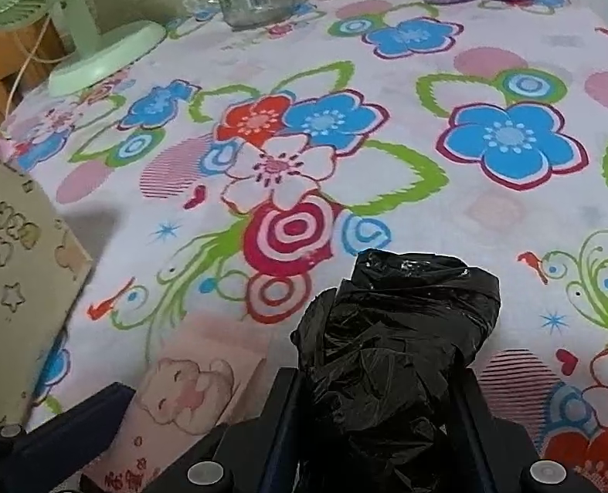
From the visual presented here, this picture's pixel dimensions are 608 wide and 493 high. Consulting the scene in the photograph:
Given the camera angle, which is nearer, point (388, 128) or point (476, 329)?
point (476, 329)

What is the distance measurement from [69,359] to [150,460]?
3.95 inches

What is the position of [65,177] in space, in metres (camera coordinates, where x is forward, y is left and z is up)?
(0.345, 0.193, 0.056)

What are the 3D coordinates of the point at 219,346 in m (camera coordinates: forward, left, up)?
(0.156, 0.029, -0.033)

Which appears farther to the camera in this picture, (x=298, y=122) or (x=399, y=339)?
(x=298, y=122)

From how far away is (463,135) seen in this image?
248 mm

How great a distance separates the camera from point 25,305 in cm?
19.6

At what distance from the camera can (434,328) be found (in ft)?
0.36

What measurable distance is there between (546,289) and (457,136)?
0.11 meters

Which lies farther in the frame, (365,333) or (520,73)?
(520,73)

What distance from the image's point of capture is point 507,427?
8.5cm

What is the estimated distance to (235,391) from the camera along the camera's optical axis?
5.57 inches

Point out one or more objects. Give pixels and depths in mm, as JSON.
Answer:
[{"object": "flowered cloth", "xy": [455, 213], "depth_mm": 207}]

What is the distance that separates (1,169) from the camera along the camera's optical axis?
0.609ft

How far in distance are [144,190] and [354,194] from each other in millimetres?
140

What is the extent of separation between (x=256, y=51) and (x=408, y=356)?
386 millimetres

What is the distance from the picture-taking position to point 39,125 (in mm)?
466

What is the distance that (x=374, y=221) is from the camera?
21.6 cm
